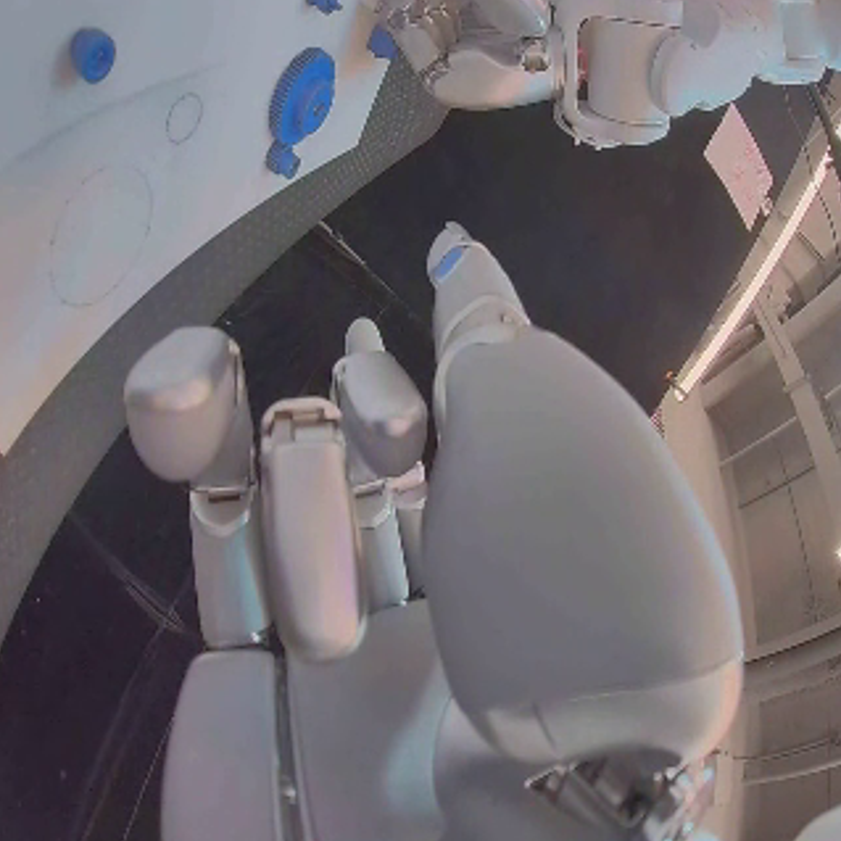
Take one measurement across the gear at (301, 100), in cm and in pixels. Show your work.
Actual span: about 5.8 cm
Edge pixels: (281, 141), (325, 53)
Apparent span = sqrt((325 - 281)^2 + (141 - 53)^2) = 98 px
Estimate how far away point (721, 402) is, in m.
2.71
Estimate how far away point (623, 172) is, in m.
0.97
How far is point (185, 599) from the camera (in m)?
0.50
